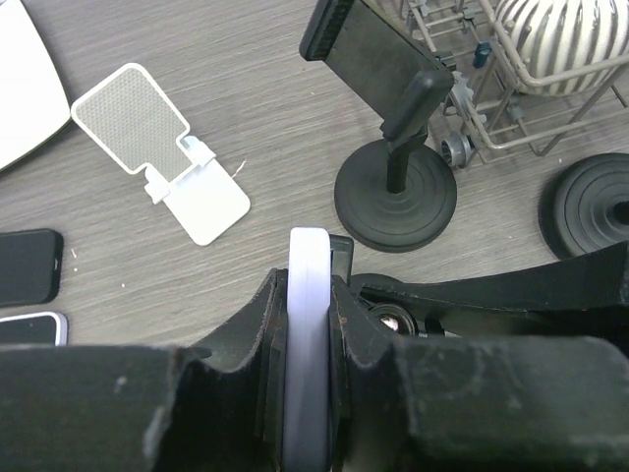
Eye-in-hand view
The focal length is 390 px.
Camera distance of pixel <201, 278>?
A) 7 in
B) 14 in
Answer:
B)
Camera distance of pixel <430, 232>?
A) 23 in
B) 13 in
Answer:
B)
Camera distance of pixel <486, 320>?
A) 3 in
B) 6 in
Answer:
B)
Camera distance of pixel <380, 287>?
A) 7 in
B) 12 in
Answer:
A)
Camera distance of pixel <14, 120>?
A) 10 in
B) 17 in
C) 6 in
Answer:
B)
